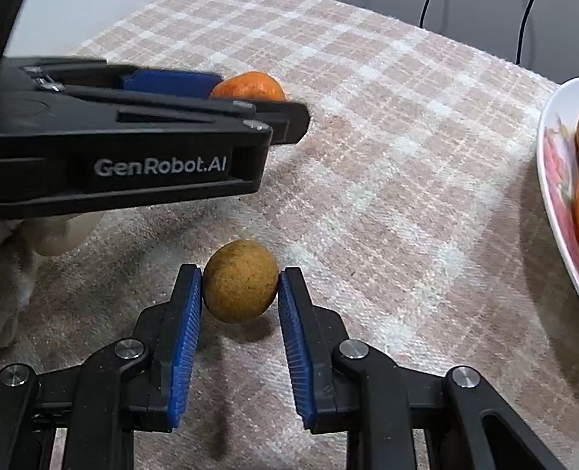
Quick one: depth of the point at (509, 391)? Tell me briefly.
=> Close to 11.1 cm.
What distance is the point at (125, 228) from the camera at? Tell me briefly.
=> Maybe 16.3 cm.
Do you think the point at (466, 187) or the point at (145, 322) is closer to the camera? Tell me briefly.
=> the point at (145, 322)
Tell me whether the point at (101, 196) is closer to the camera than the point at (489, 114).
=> yes
